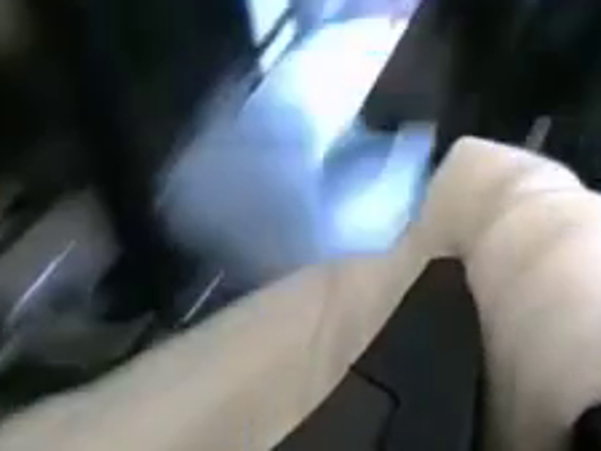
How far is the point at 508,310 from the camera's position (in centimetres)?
8.6

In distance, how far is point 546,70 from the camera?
0.370 metres

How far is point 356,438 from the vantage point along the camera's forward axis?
0.064m

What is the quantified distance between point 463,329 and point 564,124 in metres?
0.315

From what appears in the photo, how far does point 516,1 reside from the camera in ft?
1.180

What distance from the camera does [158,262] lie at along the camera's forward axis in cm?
73.8

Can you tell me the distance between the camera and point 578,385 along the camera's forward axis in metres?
0.071

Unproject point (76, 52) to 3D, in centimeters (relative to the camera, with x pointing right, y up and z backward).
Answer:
(-15.9, 12.6, -63.6)

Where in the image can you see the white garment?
(548, 268)

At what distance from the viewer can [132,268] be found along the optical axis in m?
0.740

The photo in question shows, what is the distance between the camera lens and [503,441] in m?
0.079

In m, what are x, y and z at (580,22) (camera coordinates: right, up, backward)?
(0.126, 0.091, -0.369)
